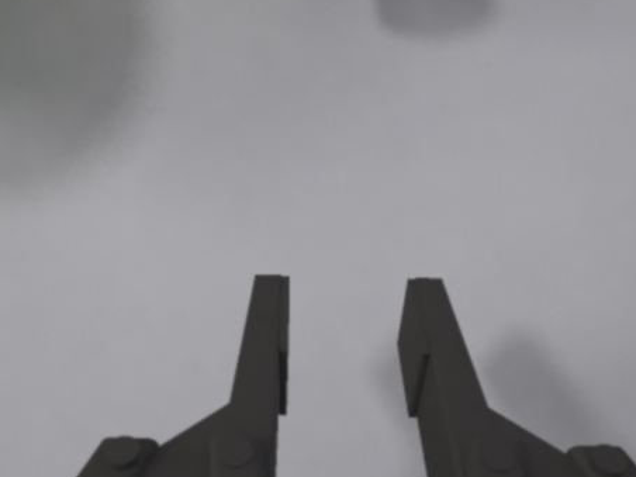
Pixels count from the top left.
Seen from the camera, point (611,102) lies at a depth of 6.1 inches.
distance from point (93,17) to point (279,329) is roughly 4.3 inches
The picture puts point (405,118) at a depth of 6.3 inches.
From the viewpoint of this photo, point (110,147) is 6.7 inches away.
The segment joining point (619,382) and point (611,102) has a length of 2.7 inches.
Looking through the camera, point (20,44) is about 6.7 inches away.
Of the pair point (619,382) and point (279,329), the one farther out is point (619,382).
